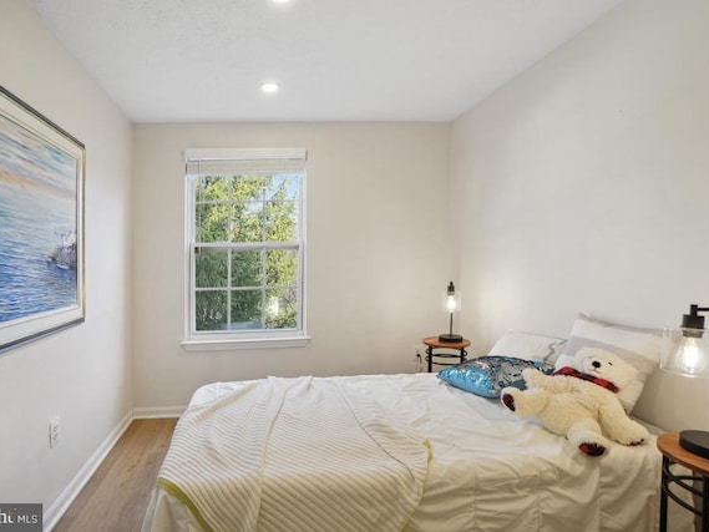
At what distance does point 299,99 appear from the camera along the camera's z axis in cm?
318

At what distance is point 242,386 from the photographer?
2466 millimetres

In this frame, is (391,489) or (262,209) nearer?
(391,489)

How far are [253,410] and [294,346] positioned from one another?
167 cm

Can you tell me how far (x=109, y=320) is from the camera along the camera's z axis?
3069mm

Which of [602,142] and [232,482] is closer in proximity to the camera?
[232,482]

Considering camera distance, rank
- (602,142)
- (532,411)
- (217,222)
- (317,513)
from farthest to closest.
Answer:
(217,222) → (602,142) → (532,411) → (317,513)

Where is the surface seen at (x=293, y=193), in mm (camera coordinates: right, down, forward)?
(-543, -644, 3854)

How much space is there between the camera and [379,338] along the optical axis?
3.82 m

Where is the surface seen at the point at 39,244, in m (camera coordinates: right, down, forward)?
(-1.50, -0.10, 2.06)

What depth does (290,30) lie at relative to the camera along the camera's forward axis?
225cm

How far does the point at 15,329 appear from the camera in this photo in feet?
6.09

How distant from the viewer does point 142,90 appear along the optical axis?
2.96 metres

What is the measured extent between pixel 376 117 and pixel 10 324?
287 cm

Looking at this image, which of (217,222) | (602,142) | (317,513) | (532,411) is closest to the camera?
(317,513)

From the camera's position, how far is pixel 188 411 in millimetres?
2093

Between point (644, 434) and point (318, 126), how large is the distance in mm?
3117

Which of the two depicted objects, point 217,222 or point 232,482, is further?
point 217,222

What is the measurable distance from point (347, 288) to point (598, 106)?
229cm

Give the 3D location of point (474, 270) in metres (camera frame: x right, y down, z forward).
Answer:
(0.96, 0.04, 3.47)

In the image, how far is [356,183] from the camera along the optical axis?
3.78 metres

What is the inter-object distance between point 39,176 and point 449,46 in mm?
2223

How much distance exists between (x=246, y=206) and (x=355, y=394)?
2129 millimetres
